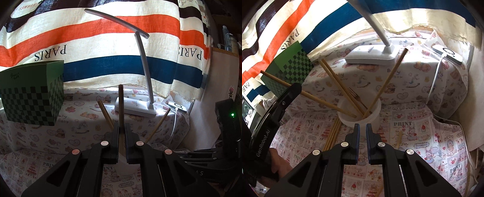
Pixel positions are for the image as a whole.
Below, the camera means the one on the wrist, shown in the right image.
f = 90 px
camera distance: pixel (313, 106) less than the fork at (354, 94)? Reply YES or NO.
NO.
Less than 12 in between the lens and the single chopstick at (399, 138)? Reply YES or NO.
YES.
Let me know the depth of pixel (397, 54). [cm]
17.3 cm.
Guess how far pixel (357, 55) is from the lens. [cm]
20.3 cm.
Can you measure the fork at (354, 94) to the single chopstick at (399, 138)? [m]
0.163 m.
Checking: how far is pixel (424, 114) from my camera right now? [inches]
9.0 in.
